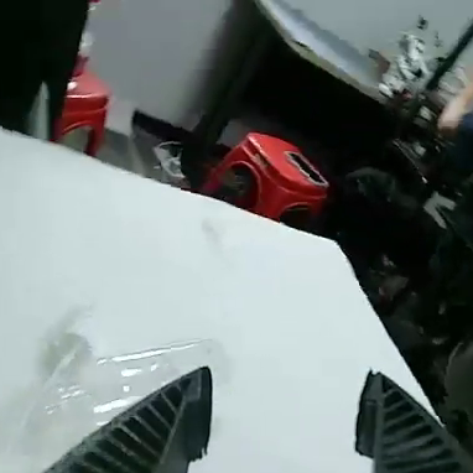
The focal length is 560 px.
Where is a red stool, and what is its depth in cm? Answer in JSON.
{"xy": [266, 178], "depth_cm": 167.0}
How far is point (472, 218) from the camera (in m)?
1.489
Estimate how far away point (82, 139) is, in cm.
145.1
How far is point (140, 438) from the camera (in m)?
0.105
